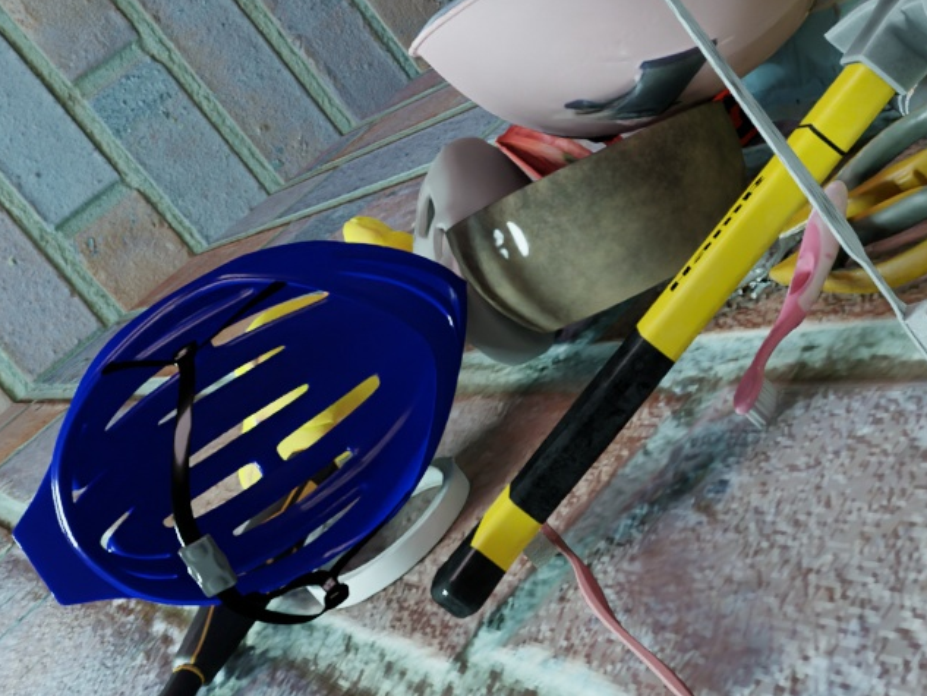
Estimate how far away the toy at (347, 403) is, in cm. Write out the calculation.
Edges: (408, 232), (243, 486)
Physical size across the line of sight ≈ 19.5 cm
Size in pixels = sqrt((408 - 243)^2 + (486 - 232)^2) = 303 px
Focal length ≈ 1340 px
Distance = focal length * physical size / size in pixels = 1340 * 19.5 / 303 = 86.2 cm
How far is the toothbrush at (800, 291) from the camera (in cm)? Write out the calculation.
Edges: (843, 183), (747, 418)
Physical size across the line of sight ≈ 10.7 cm
Size in pixels = sqrt((843 - 747)^2 + (418 - 183)^2) = 254 px
Distance = focal length * physical size / size in pixels = 1340 * 10.7 / 254 = 56.4 cm
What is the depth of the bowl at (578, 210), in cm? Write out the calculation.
Edges: (471, 292), (744, 158)
Physical size across the line of sight ≈ 16.0 cm
Size in pixels = sqrt((744 - 471)^2 + (292 - 158)^2) = 304 px
Distance = focal length * physical size / size in pixels = 1340 * 16.0 / 304 = 70.5 cm
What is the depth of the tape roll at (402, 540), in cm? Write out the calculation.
Edges: (459, 467), (344, 607)
Physical size across the line of sight ≈ 9.0 cm
Size in pixels = sqrt((459 - 344)^2 + (607 - 467)^2) = 181 px
Distance = focal length * physical size / size in pixels = 1340 * 9.0 / 181 = 66.6 cm
